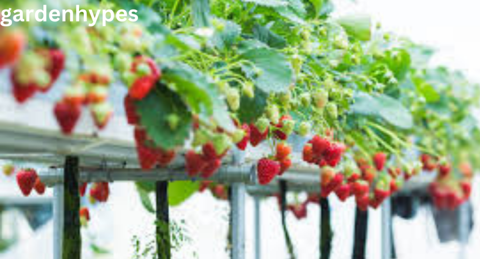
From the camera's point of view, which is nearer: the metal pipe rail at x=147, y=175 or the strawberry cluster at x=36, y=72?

strawberry cluster

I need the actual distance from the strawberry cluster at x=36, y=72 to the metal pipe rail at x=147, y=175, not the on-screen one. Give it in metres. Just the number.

0.746

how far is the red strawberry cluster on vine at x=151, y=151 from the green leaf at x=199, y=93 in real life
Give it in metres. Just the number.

0.090

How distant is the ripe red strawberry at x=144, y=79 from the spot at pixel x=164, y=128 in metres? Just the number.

0.067

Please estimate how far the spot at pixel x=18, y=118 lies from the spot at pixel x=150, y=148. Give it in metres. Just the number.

0.154

